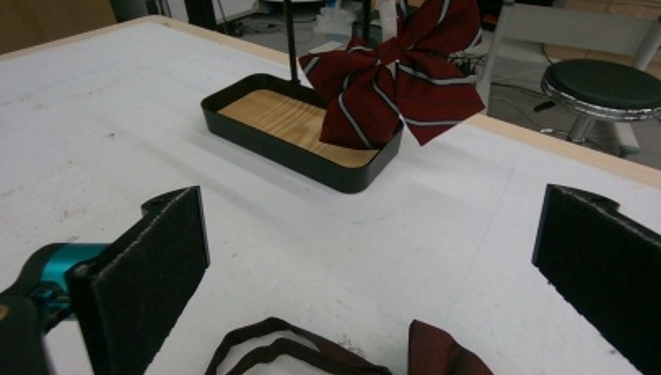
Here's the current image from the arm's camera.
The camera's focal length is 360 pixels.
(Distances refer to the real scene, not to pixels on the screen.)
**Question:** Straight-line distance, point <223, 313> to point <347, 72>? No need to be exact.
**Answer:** 19 centimetres

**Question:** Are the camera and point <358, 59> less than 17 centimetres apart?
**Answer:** no

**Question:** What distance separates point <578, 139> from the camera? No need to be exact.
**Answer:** 115 centimetres

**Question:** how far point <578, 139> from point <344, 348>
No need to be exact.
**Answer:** 127 centimetres

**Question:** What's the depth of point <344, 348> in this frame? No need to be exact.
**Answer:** 21 centimetres

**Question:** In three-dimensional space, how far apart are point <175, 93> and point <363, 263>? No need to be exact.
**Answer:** 33 centimetres

